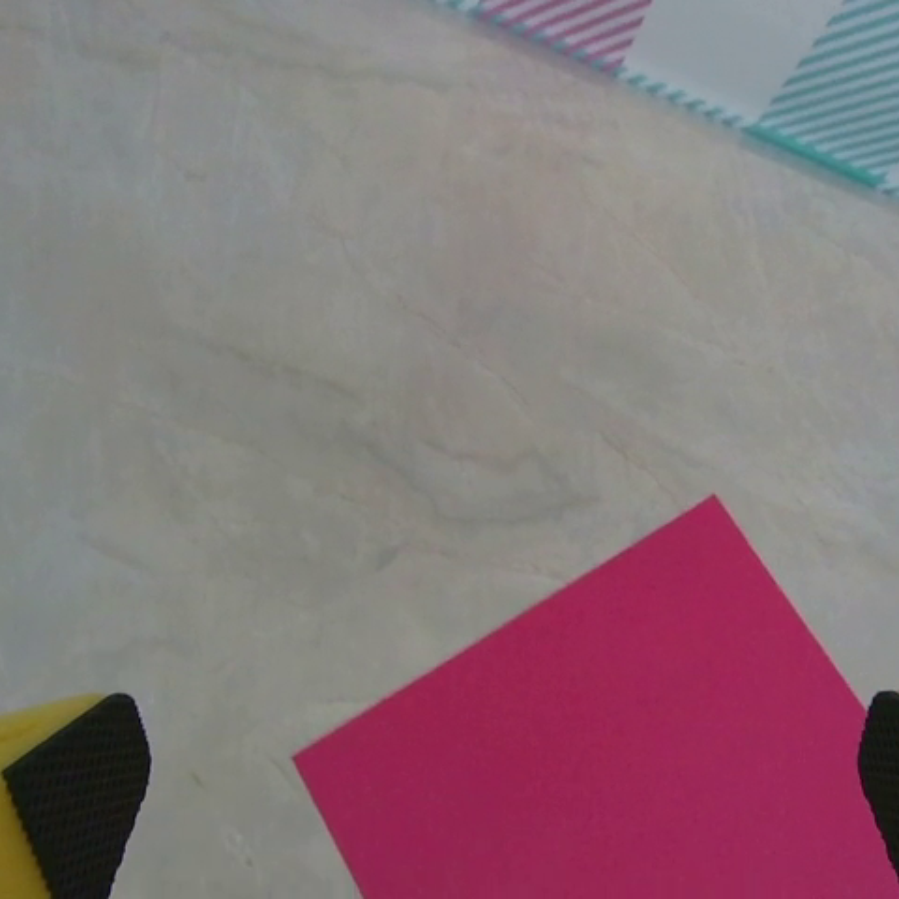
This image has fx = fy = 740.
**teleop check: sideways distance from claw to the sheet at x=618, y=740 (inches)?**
1.7 inches right, more or less.

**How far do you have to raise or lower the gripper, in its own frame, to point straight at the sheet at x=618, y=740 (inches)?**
Go 5.0 inches down.

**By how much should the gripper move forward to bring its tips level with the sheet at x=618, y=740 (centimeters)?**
Approximately 11.5 centimeters.

